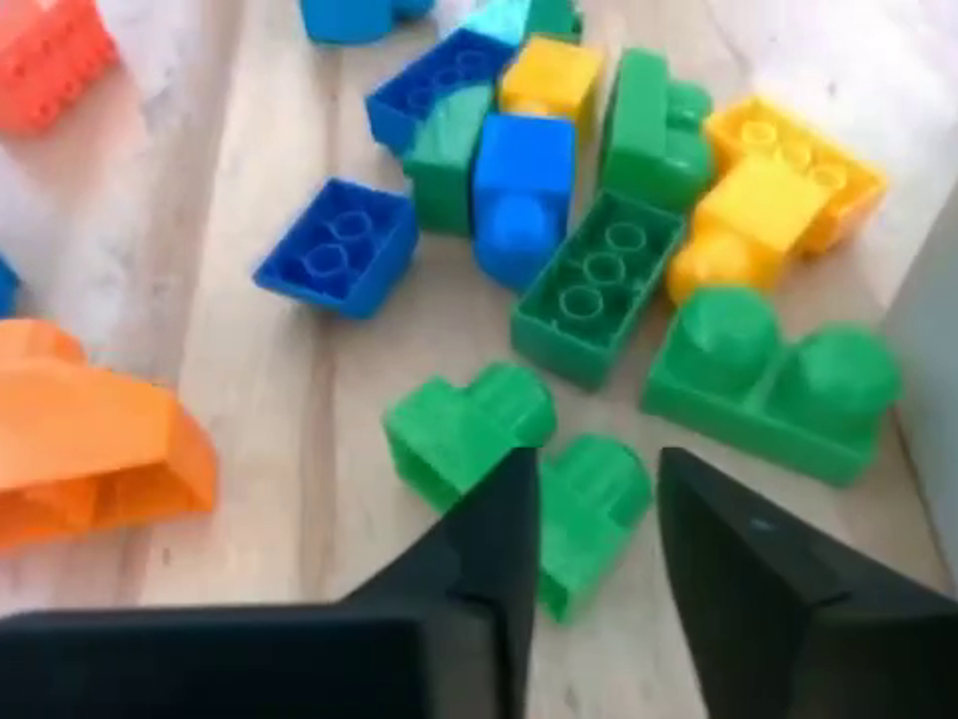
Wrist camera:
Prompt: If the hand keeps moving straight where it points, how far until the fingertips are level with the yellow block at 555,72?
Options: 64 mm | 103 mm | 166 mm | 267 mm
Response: 166 mm

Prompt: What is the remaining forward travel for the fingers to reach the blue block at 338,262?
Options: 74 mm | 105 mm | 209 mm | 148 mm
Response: 105 mm

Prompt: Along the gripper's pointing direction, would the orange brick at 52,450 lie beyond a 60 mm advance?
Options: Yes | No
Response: No

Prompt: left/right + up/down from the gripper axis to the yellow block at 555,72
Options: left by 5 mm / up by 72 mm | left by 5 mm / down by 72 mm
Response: left by 5 mm / up by 72 mm

